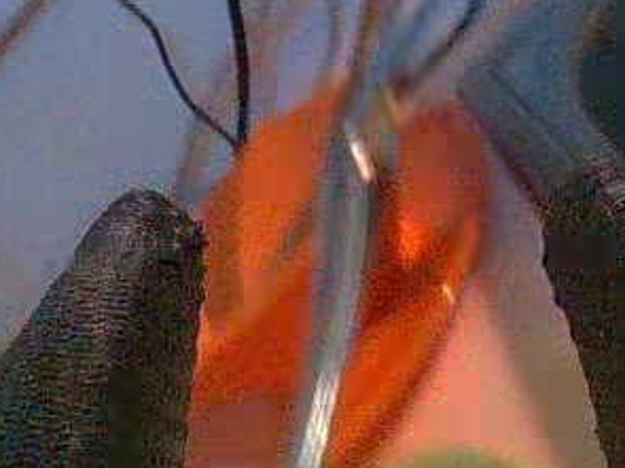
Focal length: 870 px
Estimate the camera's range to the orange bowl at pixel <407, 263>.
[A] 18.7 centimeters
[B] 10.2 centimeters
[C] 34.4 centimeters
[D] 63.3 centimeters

[C] 34.4 centimeters

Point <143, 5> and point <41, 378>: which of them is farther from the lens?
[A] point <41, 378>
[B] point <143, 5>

[B] point <143, 5>

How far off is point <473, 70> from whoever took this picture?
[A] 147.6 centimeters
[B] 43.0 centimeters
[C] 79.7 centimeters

[B] 43.0 centimeters

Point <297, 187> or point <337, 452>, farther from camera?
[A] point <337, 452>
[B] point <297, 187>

[B] point <297, 187>

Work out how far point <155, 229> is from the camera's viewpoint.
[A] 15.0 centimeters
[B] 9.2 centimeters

[B] 9.2 centimeters

